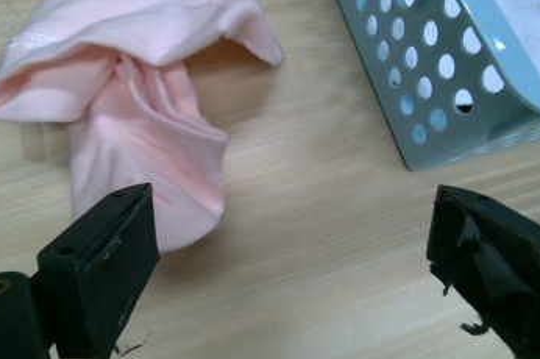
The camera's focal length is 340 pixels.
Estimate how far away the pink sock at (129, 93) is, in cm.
12.8
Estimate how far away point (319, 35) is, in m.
0.192
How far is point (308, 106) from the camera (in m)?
0.180
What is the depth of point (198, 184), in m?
0.139
